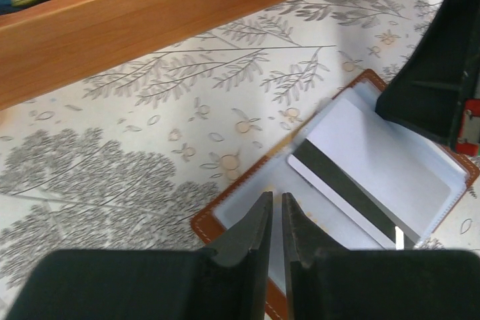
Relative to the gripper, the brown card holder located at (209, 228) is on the left.
